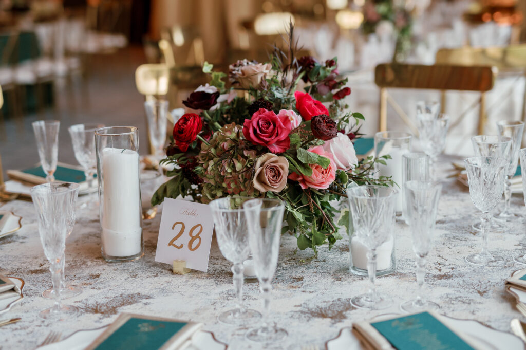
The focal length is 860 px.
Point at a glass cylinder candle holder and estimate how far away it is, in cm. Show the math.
Location: (119, 192)
Endpoints: (115, 126), (123, 261)
Size in the image = √((123 − 115)² + (261 − 126)²) = 135 px
Real size ≈ 24.0 cm
Depth = focal length × real size / size in the image = 860 × 24.0 / 135 = 152.9 cm
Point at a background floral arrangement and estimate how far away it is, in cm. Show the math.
Location: (271, 143)
Endpoints: (176, 122), (389, 178)
Size in the image = √((389 − 176)² + (178 − 122)²) = 220 px
Real size ≈ 39.5 cm
Depth = focal length × real size / size in the image = 860 × 39.5 / 220 = 154.4 cm
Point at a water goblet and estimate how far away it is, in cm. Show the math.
Location: (265, 257)
Endpoints: (264, 198), (267, 342)
Size in the image = √((267 − 264)² + (342 − 198)²) = 144 px
Real size ≈ 21.0 cm
Depth = focal length × real size / size in the image = 860 × 21.0 / 144 = 125.4 cm
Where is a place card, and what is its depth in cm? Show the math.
Location: (185, 234)
Endpoints: (183, 200), (187, 267)
Size in the image = √((187 − 183)² + (267 − 200)²) = 67 px
Real size ≈ 11.8 cm
Depth = focal length × real size / size in the image = 860 × 11.8 / 67 = 151.5 cm
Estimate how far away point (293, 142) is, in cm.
150.2
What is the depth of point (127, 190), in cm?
153.1
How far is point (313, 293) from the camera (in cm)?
142.3
